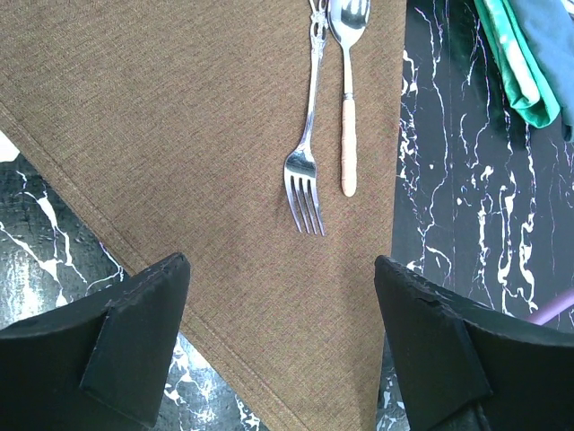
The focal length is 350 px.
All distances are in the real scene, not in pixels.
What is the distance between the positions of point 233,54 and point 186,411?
0.240 m

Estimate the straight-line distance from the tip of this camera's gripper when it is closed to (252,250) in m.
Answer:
0.099

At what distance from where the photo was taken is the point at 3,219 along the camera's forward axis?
0.603 feet

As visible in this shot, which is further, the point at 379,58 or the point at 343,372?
the point at 379,58

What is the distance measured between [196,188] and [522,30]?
0.342 m

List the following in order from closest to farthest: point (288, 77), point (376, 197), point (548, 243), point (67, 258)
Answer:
point (67, 258), point (288, 77), point (376, 197), point (548, 243)

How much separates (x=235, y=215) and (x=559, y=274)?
0.408 metres

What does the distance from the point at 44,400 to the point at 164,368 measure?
0.062 metres

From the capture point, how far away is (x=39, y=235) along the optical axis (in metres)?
0.191

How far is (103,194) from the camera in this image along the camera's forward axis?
0.204 meters

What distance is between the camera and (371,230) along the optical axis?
292 millimetres

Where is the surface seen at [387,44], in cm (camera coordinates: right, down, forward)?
(8.7, -15.2, 30.3)

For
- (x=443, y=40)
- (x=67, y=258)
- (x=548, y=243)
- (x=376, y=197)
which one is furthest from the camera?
(x=548, y=243)

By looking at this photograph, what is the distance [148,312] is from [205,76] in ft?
0.585

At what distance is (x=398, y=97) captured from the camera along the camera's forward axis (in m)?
0.308

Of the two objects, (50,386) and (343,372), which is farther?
(343,372)

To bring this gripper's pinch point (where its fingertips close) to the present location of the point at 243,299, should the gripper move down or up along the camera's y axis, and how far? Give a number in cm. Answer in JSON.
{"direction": "down", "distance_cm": 3.6}

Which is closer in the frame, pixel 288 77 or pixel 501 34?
pixel 288 77

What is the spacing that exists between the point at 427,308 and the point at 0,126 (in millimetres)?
220

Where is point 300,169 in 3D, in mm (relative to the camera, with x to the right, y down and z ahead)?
(9, -37, 263)

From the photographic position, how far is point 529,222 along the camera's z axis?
15.40 inches

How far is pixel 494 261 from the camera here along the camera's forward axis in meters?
0.362

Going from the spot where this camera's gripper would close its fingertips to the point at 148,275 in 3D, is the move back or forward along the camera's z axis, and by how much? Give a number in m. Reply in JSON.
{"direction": "back", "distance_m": 0.035}

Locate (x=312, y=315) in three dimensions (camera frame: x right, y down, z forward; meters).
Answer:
(0.018, 0.073, 0.265)

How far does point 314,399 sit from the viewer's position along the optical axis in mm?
265

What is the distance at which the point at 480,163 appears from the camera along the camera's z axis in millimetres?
355

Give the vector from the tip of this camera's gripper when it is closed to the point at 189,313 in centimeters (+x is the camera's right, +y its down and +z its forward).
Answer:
(-6.2, 4.2, 7.6)
